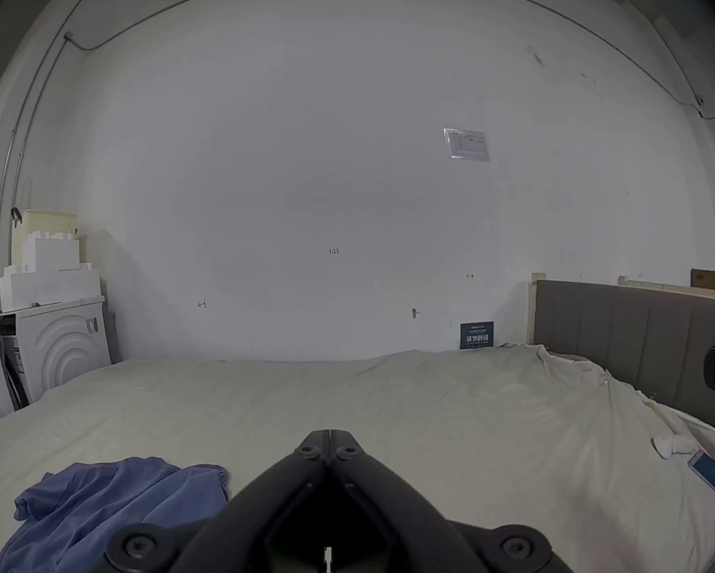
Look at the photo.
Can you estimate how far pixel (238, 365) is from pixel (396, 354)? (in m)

0.672 metres

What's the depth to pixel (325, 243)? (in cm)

117.3 centimetres

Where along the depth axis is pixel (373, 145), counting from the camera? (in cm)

116.3 centimetres

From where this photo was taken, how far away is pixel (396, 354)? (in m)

1.148 metres

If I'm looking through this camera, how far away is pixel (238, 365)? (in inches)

40.6 inches

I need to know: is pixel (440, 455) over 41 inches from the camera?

no

